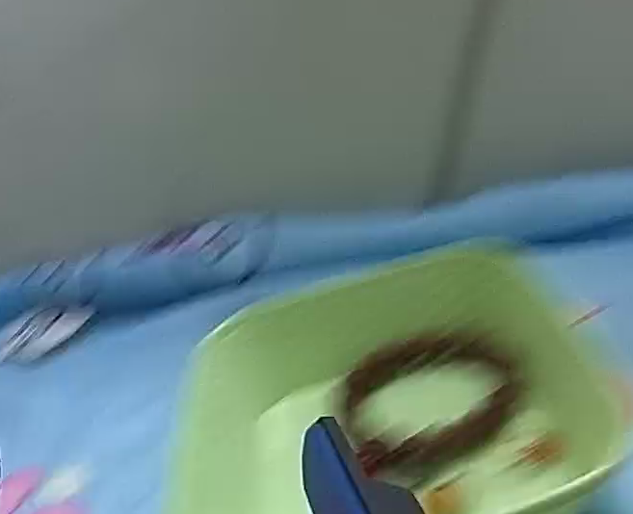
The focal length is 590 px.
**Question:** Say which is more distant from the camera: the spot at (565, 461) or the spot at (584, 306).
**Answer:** the spot at (584, 306)

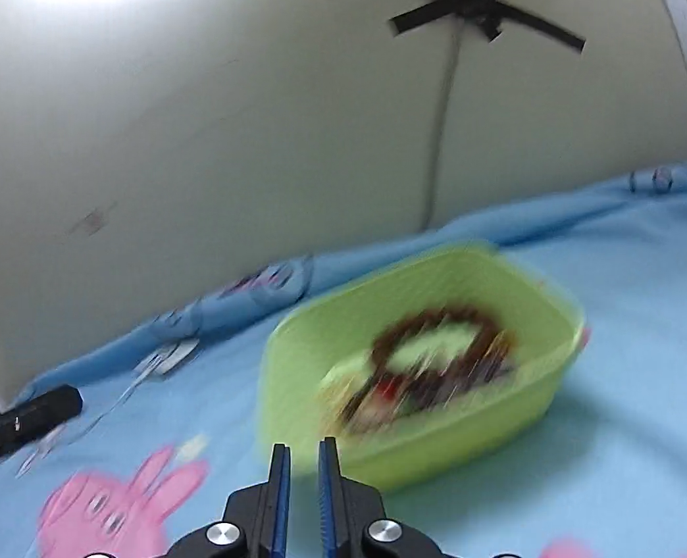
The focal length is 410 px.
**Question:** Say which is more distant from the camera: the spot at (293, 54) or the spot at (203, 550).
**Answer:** the spot at (293, 54)

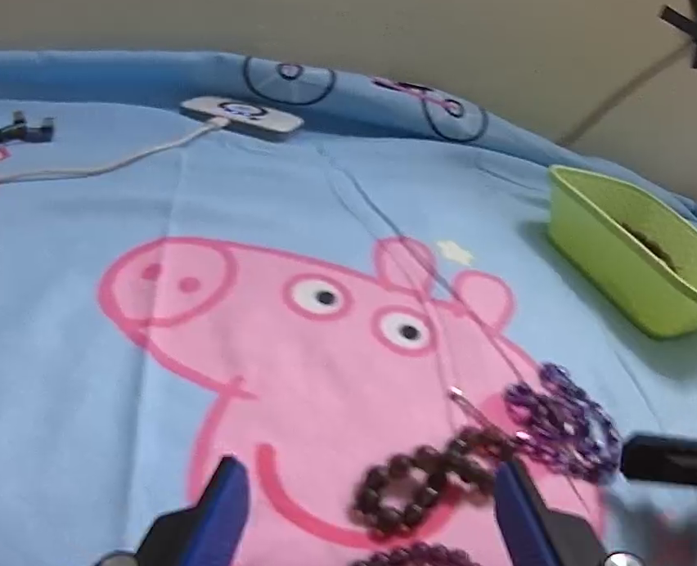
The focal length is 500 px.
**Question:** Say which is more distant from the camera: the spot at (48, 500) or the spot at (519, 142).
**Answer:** the spot at (519, 142)

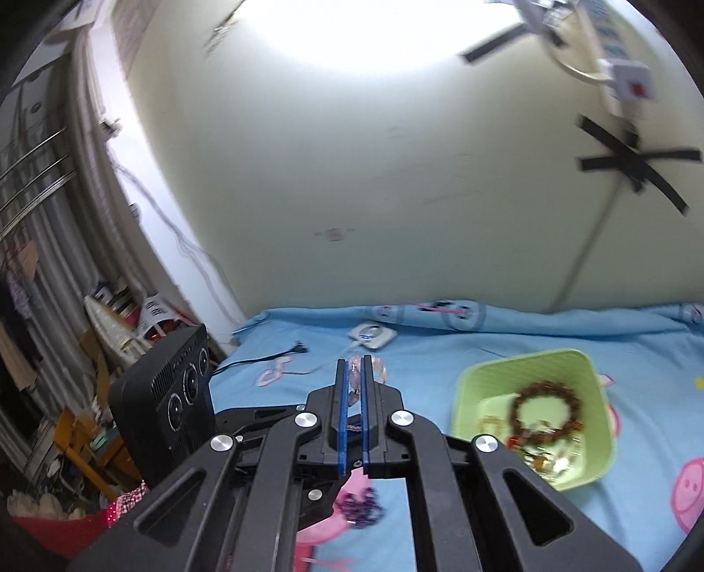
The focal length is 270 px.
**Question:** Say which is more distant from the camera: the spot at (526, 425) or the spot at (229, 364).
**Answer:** the spot at (229, 364)

